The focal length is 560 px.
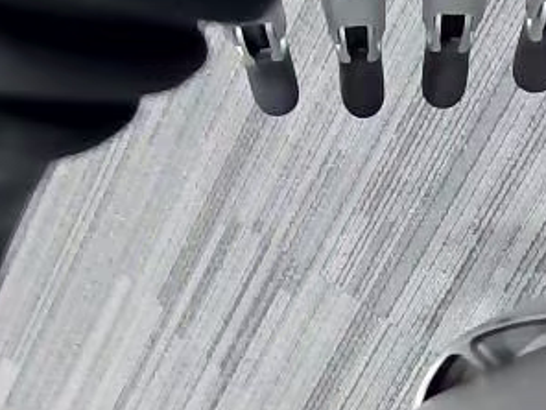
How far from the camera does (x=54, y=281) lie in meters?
0.823

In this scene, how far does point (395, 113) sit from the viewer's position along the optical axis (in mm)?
615

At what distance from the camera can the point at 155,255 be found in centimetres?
74.4

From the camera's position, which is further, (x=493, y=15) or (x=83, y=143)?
(x=493, y=15)

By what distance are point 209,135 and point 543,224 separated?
0.411 m

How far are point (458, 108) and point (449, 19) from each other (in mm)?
475

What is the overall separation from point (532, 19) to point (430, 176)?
47.7cm

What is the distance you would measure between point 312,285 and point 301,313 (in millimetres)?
35

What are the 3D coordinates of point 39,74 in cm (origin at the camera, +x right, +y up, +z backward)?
(-2.5, 1.4, -6.3)

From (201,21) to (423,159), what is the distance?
56.0cm

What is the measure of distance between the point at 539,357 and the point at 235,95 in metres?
0.617

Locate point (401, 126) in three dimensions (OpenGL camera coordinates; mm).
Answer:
(144, 88, -611)

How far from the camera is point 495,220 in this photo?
0.557 meters

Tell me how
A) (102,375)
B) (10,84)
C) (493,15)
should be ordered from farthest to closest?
(102,375)
(493,15)
(10,84)

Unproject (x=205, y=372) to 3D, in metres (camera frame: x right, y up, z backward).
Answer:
(-0.081, -0.205, -0.700)

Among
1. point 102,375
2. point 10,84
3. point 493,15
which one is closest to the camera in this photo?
point 10,84

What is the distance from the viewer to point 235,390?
68.0 centimetres

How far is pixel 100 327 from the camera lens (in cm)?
78.1

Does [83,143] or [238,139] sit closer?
[83,143]

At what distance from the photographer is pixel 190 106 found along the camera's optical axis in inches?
28.95

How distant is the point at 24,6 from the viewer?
2.30 inches

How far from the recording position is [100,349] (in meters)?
0.779
